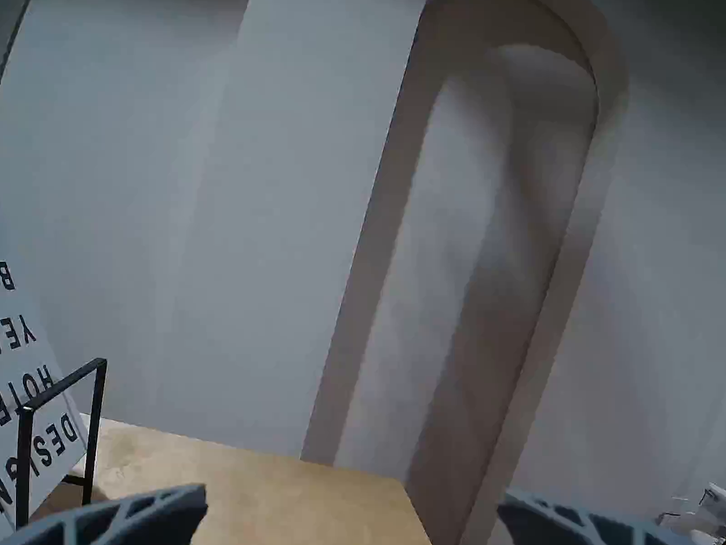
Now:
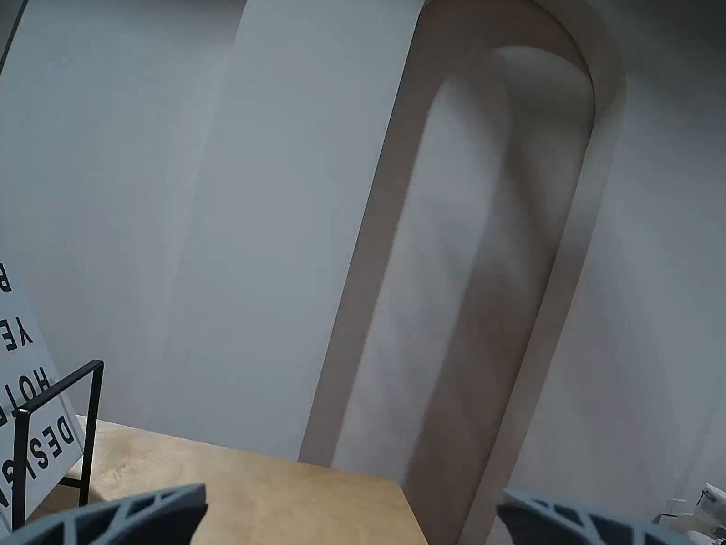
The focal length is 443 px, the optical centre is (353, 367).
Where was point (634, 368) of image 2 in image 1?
[636, 368]
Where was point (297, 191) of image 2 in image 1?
[299, 190]
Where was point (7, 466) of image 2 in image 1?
[11, 463]
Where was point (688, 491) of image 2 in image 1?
[691, 491]
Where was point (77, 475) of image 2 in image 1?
[80, 473]
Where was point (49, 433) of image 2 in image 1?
[53, 431]
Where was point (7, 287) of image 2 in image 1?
[11, 285]
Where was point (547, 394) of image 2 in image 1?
[549, 393]
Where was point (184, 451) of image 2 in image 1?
[186, 449]
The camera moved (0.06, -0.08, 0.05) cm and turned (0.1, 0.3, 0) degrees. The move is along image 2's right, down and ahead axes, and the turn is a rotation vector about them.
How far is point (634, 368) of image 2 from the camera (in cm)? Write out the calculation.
Same point in image 1: (636, 368)
Lens distortion: too large to triangulate
Estimated depth ~ 162.0 cm
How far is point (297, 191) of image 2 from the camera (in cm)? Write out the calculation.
Same point in image 1: (299, 190)
Lens distortion: small
Corrected for the turn = (299, 190) rotated by (-0.1, -0.3, 0) degrees = (297, 191)
Shift in x = 297 - 297 = 0 px, too small to triangulate
Estimated depth ~ 127.7 cm
